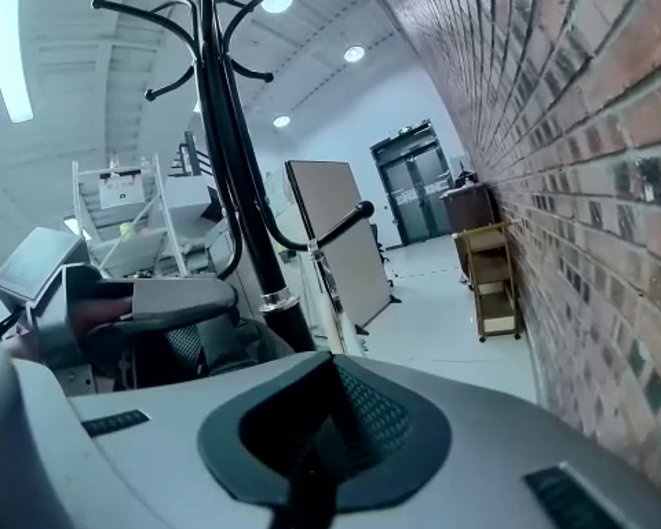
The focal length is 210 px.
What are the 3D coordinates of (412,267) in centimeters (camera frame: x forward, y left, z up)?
(333.2, -136.9, -6.6)

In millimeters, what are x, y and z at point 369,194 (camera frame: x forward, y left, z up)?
(5293, -1042, 1854)

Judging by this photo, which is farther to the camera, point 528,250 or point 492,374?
point 492,374

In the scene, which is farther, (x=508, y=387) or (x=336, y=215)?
(x=336, y=215)

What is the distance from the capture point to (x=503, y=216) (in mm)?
1324

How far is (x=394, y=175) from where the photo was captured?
4.887 metres

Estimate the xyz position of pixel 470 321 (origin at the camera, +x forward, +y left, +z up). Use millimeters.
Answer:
(1472, -1130, -478)

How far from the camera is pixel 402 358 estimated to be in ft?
4.665

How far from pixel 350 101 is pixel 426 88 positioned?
2.014 metres

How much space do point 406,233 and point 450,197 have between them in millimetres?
3611

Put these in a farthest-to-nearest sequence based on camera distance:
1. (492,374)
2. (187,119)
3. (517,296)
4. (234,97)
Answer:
1. (187,119)
2. (517,296)
3. (492,374)
4. (234,97)

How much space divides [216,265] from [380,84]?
18.541ft

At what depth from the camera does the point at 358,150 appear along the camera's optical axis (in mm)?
5031

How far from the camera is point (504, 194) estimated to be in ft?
3.444

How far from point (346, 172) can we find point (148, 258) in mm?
2225

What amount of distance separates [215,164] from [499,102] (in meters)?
0.914

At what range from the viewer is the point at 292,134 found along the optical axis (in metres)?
5.694

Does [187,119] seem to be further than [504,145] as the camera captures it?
Yes

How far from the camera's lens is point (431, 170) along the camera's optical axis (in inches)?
171.31

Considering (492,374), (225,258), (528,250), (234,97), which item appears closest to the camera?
(234,97)

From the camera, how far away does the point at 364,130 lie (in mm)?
4785

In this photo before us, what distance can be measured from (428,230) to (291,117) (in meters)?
5.260

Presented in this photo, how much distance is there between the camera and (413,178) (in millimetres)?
4651
